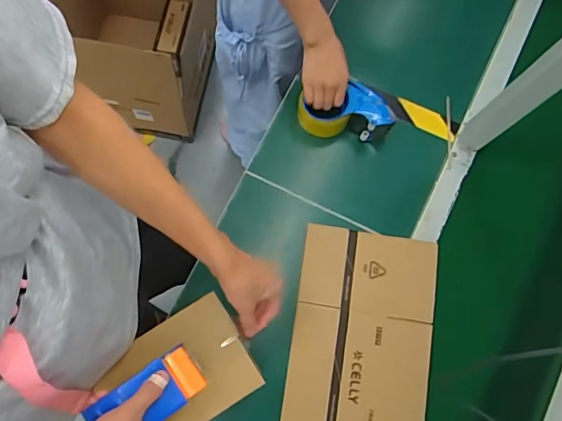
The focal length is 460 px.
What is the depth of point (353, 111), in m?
0.767
